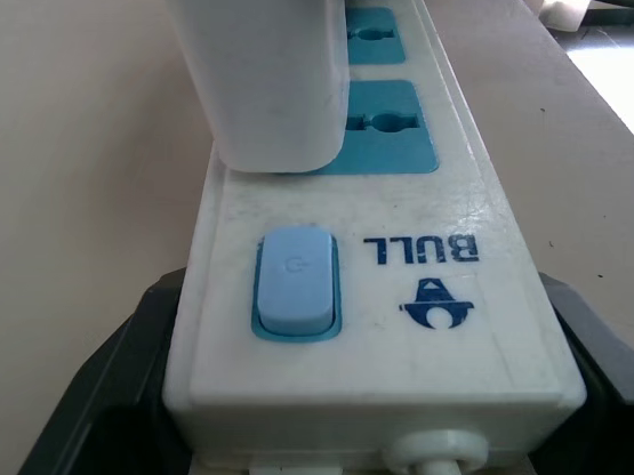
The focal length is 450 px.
Q: How far into the scene is the white charger at (267,71), counting from the camera, in cm? Roughly is fine. Digits only.
A: 6
Q: Depth to the power strip at (438,252), please. Use cm. Roughly is fine. Digits only.
A: 7
Q: What depth would a depth sensor at the camera report for the spot at (78,215), in cm? Roughly is fine. Digits only.
A: 12
Q: Along the viewing direction, how far away is the spot at (403,109), in cm? Roughly is fine. Digits only.
A: 10
